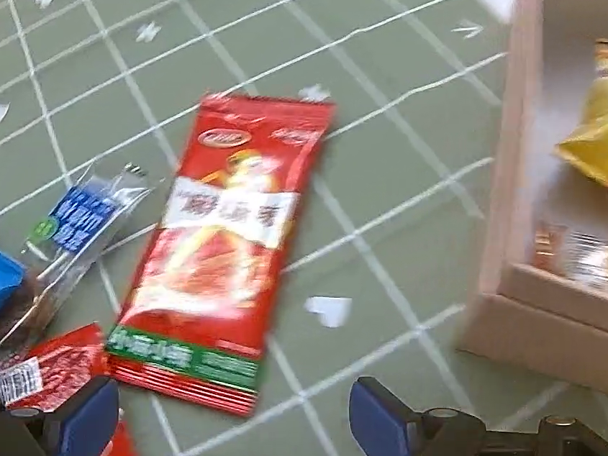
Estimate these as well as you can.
130 millimetres wide hole, the long red snack pack near (187,336) pass or not
Write 1 for yes and 0 for no. 1
In this picture, how far from the camera is the long red snack pack near (187,336)? ~203 millimetres
